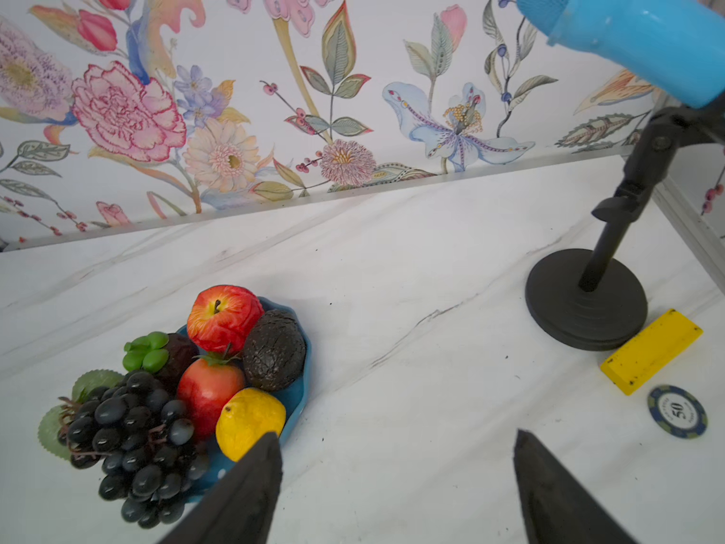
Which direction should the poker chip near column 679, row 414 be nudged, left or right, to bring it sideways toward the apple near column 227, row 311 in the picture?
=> Left
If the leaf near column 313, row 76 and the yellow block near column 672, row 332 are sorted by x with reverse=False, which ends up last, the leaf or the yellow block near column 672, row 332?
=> The yellow block
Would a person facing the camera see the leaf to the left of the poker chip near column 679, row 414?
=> No
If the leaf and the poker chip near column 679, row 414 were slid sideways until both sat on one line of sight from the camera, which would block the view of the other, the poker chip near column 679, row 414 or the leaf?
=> The poker chip
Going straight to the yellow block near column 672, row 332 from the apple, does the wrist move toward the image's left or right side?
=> Right
